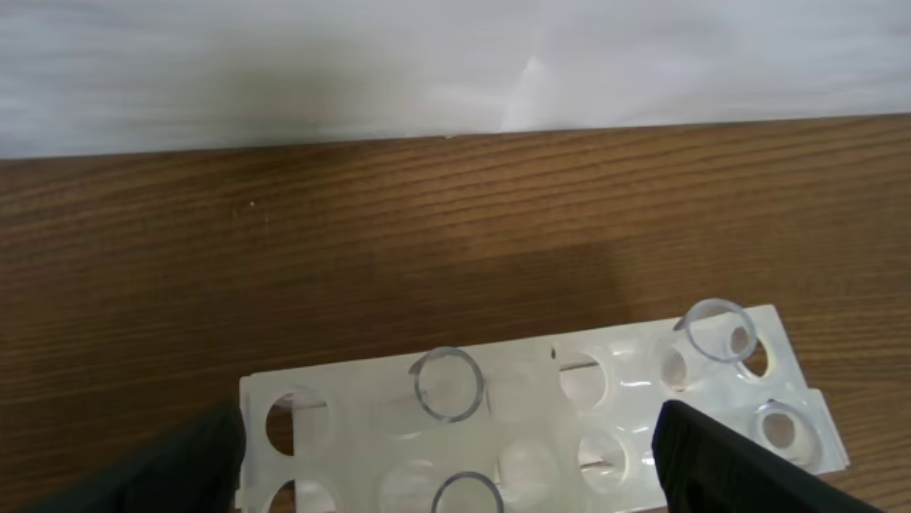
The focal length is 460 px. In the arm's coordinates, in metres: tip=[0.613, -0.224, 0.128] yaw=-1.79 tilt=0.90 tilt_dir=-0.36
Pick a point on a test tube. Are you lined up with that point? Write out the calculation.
Test tube: at (709, 341)
Spot straight below the gripper: (428, 437)
Error right in the picture: about 0.090 m
Error up in the picture: about 0.033 m
Picture right, in the arm's axes = (cos(yaw), sin(yaw)) = (cos(-1.79), sin(-1.79)) = (-0.217, -0.976)
Picture up, in the arm's axes = (-sin(yaw), cos(yaw)) = (0.976, -0.217)
Move = error right * picture right + error up * picture up = 0.090 * (-0.217, -0.976) + 0.033 * (0.976, -0.217) = (0.013, -0.095) m
New position = tip + move = (0.613, -0.224) + (0.013, -0.095) = (0.626, -0.319) m
Length of the move = sqrt(0.013^2 + (-0.095)^2) = 0.096 m
Lined up (within 0.02 m)? 0.096 >= 0.02, so no
